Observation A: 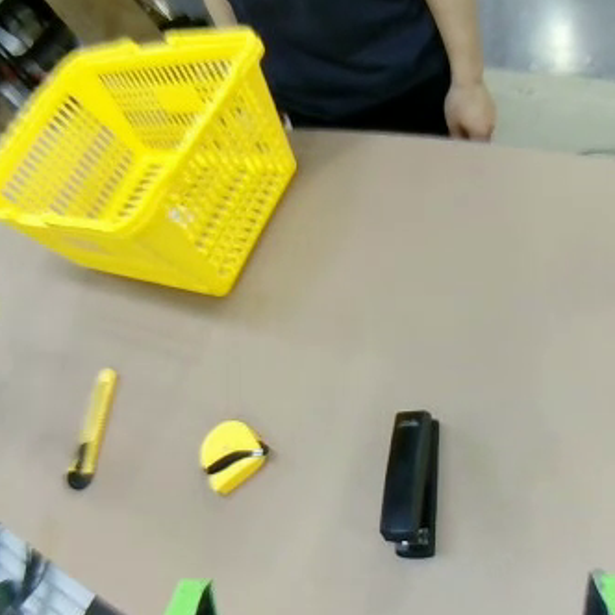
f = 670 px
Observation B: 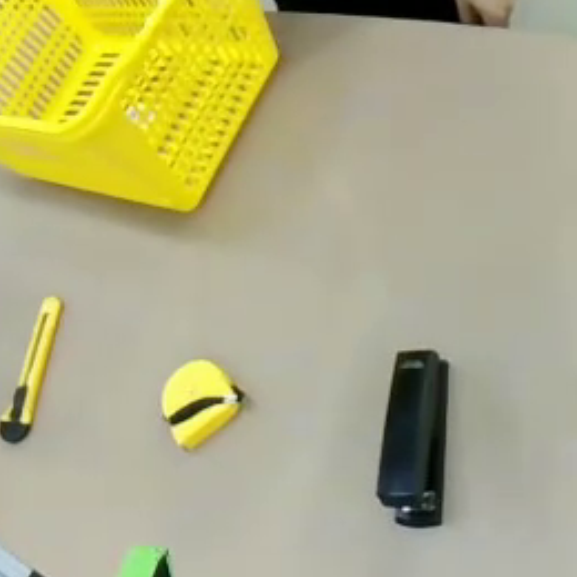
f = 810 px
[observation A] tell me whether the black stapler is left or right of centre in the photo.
Right.
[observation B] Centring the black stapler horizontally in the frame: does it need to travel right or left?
Left.
